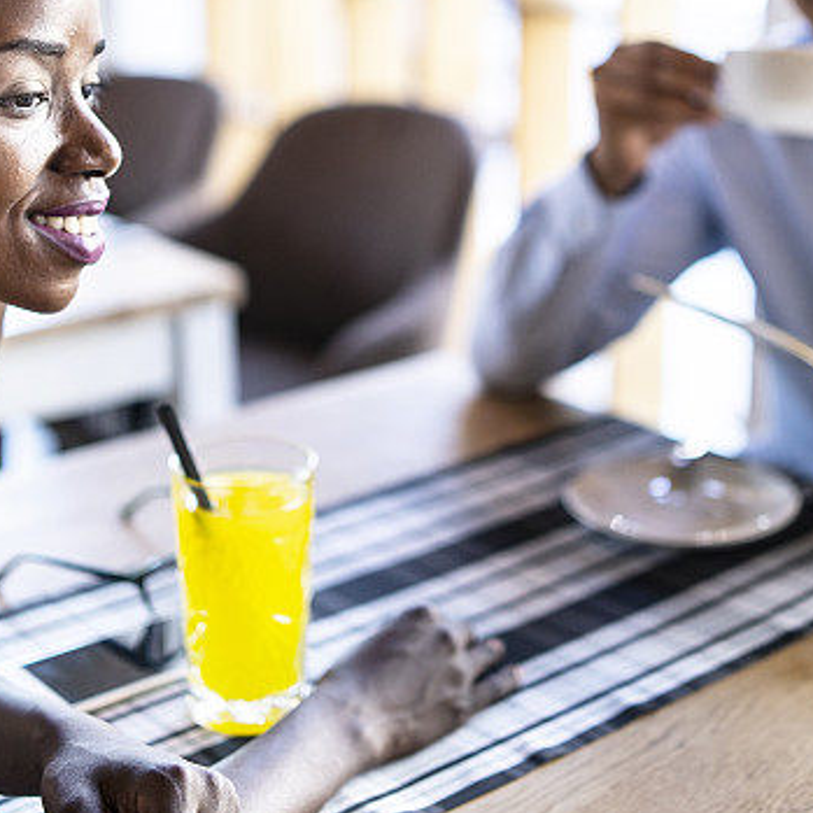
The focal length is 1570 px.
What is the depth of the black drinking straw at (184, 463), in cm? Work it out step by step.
Opposite edges: (160, 402), (207, 511)
Actual size across the line of sight: about 7.1 cm
Size in pixels = sqrt((207 - 160)^2 + (511 - 402)^2) = 119 px
Distance = focal length * actual size / size in pixels = 1570 * 7.1 / 119 = 93.7 cm
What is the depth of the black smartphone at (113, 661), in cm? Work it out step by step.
Opposite edges: (39, 680), (179, 631)
Actual size across the line of sight: about 9.3 cm
Size in pixels = sqrt((179 - 39)^2 + (680 - 631)^2) = 148 px
Distance = focal length * actual size / size in pixels = 1570 * 9.3 / 148 = 98.7 cm
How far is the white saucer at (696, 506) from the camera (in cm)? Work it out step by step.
Opposite edges: (562, 500), (801, 500)
Actual size across the line of sight: about 18.5 cm
Size in pixels = 801 - 562 = 239 px
Distance = focal length * actual size / size in pixels = 1570 * 18.5 / 239 = 121.5 cm
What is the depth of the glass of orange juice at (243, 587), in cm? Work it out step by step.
Opposite edges: (243, 439), (243, 737)
Actual size across the line of sight: about 17.8 cm
Size in pixels = 737 - 439 = 298 px
Distance = focal length * actual size / size in pixels = 1570 * 17.8 / 298 = 93.8 cm
